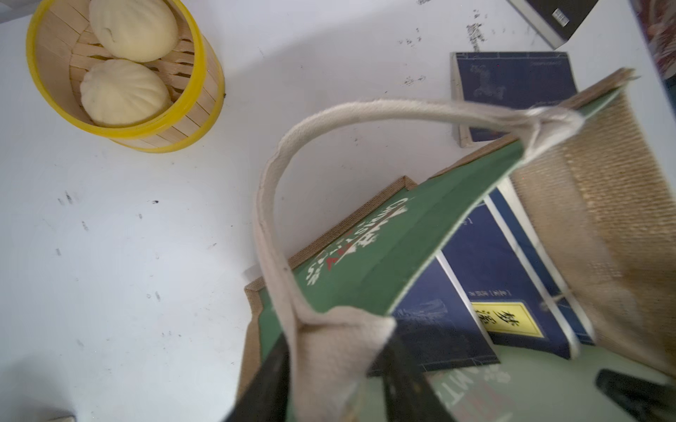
Compare the navy book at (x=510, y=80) and the yellow label: which one is closer to the gripper's fingertips?
yellow label
Is the yellow steamer basket at (x=64, y=50) currently positioned right of the claw?
no
For the yellow steamer basket at (x=64, y=50) to reach the yellow label, which vertical direction in the image does it need to move?
down
